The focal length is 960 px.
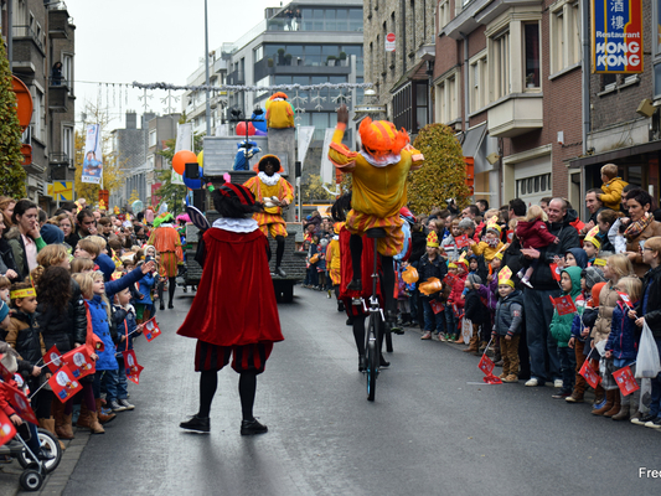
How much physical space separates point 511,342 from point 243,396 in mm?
3897

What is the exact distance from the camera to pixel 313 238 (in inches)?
1079

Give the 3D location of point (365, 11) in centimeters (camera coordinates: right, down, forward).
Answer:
(185, -1262, 5148)

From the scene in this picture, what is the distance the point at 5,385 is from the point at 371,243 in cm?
559

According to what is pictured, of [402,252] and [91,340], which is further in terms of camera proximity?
[402,252]

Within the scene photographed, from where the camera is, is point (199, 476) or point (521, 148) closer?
point (199, 476)

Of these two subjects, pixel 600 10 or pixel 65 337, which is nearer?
pixel 65 337

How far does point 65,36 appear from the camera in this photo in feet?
149

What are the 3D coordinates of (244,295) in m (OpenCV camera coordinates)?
(-0.70, 0.39, 7.82)

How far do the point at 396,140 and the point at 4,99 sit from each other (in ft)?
18.3

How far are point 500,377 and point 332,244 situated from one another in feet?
29.2

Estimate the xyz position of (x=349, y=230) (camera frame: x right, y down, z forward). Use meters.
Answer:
(0.20, -0.19, 10.18)

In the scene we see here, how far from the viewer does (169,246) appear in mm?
20621

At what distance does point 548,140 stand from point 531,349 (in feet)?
52.1

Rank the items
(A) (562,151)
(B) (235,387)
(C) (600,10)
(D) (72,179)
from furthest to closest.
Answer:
1. (D) (72,179)
2. (A) (562,151)
3. (C) (600,10)
4. (B) (235,387)

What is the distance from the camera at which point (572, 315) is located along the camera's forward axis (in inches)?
375

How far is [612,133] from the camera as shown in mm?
21099

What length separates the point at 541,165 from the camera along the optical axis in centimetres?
2608

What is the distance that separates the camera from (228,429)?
8.04 metres

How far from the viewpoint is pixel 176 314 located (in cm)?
1892

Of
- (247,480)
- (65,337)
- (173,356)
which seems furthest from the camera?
(173,356)

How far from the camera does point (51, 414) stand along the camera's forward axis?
7534 millimetres

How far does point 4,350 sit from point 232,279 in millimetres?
2216
